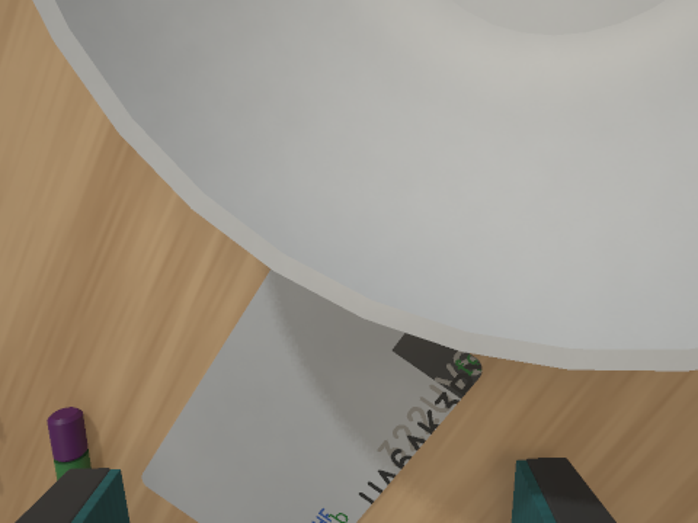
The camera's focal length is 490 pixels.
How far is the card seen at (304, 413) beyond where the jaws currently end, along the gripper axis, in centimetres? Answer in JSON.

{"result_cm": 1.7}

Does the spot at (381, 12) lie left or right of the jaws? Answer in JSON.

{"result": "right"}

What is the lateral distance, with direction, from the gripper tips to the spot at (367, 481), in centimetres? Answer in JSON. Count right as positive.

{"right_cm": 1.0}

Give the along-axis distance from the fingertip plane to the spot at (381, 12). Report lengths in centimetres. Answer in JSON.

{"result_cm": 1.2}

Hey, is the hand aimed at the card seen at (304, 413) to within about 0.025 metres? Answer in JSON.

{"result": true}

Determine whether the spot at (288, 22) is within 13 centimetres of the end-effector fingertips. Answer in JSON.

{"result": true}

